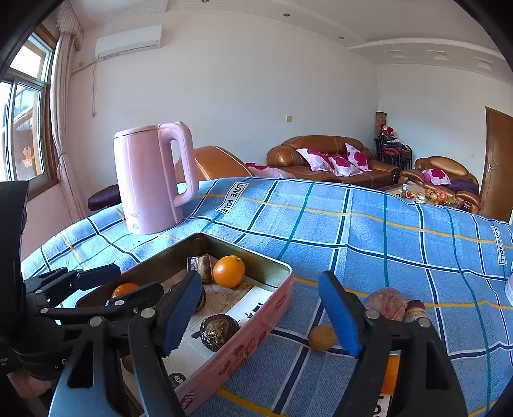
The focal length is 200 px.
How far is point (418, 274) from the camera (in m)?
0.20
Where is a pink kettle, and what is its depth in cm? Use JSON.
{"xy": [152, 201], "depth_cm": 34.5}
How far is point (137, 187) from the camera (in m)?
0.33
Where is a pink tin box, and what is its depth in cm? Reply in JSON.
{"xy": [200, 371], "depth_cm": 9.4}
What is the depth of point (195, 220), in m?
0.39
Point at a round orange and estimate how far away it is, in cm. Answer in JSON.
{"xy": [228, 271], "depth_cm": 21.0}
